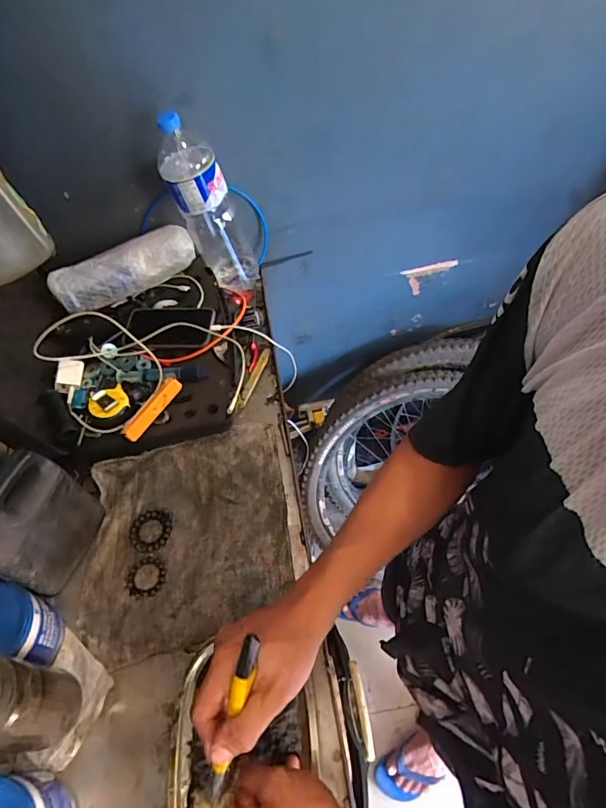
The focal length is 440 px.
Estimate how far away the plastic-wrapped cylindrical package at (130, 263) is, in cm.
78.2
